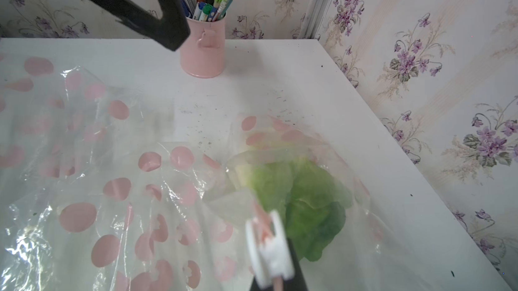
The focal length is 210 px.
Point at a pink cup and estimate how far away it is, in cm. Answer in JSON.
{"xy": [202, 48], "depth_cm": 39.5}
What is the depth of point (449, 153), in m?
0.43
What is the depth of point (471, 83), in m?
0.38
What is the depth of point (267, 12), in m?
0.62
